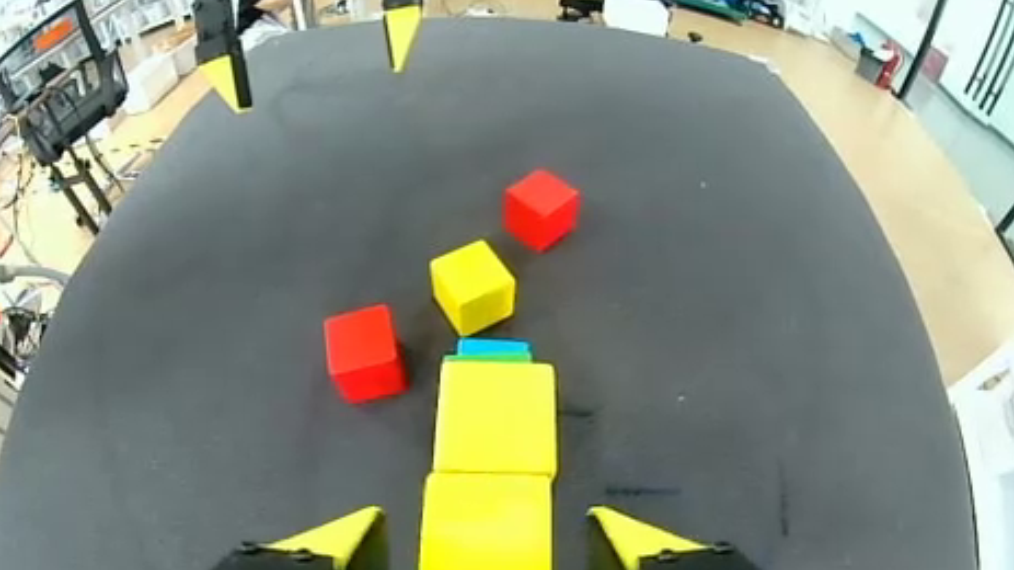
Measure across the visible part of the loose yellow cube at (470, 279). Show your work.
Actual span ≈ 4.0 cm
Edges: (455, 250), (493, 325)
Span in pixels = sqrt((493 - 455)^2 + (325 - 250)^2) = 84 px
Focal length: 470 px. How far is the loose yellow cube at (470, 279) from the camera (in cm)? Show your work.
Distance = focal length * actual span / span in pixels = 470 * 4.0 / 84 = 22.4 cm
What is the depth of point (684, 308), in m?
0.239
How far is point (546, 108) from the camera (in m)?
0.342
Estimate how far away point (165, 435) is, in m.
0.197
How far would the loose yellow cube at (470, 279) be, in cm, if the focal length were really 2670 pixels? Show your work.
Distance = focal length * actual span / span in pixels = 2670 * 4.0 / 84 = 127.1 cm
